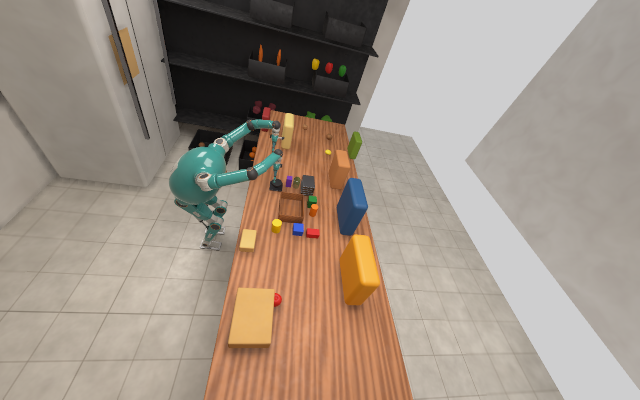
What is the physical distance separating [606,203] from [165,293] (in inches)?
200.59

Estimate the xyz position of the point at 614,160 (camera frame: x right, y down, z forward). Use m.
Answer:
(3.659, -0.491, 2.999)

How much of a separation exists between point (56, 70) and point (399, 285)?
369.0 cm

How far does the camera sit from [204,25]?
284.8 centimetres

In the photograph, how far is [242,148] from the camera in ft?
11.310

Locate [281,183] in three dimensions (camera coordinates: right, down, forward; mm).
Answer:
(-346, -148, 2169)

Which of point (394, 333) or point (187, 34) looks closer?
point (394, 333)

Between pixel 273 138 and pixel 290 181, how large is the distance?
0.402 metres

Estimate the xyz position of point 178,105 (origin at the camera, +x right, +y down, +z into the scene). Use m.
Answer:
(-2.060, -1.376, 3.514)

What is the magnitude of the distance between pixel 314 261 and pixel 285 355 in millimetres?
621

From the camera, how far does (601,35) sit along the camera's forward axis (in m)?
3.274

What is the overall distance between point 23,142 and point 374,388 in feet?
11.821

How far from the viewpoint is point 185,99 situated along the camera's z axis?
3.458 metres

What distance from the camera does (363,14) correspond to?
285.9 cm

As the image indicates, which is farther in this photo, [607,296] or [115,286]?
[607,296]

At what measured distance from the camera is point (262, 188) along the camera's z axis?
2156 millimetres

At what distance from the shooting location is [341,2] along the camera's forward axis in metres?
2.766

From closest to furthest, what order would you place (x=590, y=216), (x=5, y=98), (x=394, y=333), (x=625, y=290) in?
(x=394, y=333) → (x=5, y=98) → (x=625, y=290) → (x=590, y=216)

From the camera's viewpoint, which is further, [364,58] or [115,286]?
[364,58]

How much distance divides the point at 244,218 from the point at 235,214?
1.089m

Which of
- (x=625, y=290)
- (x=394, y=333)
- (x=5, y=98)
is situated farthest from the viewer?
(x=625, y=290)

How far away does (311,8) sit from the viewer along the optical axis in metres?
2.790

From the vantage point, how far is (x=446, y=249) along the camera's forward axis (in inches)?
131.34
